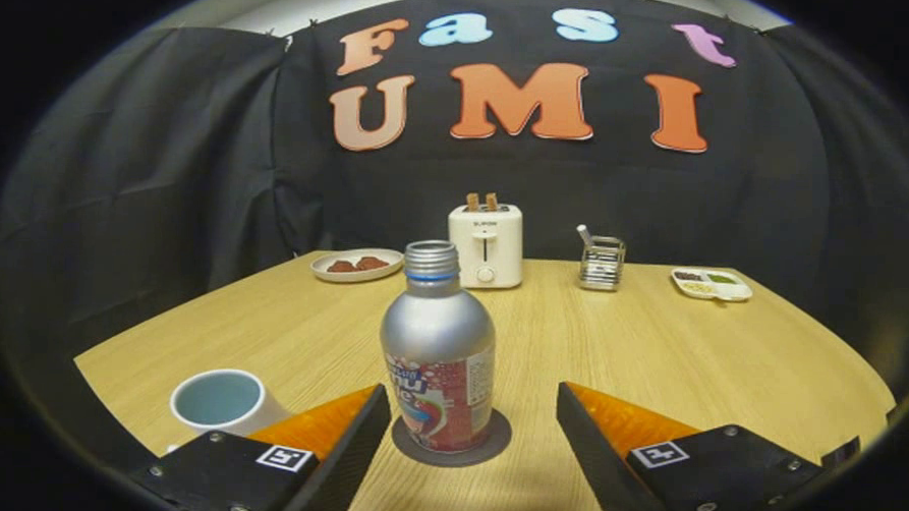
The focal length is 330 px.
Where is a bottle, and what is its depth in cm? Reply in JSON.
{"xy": [438, 328], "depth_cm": 17.3}
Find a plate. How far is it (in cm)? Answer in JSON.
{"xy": [370, 251], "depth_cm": 83.6}
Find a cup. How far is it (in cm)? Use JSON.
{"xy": [221, 402], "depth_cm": 16.7}
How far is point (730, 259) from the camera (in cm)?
66.9
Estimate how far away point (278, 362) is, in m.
0.338
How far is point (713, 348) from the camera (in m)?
0.324
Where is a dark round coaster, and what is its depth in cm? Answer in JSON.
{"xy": [501, 433], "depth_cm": 24.0}
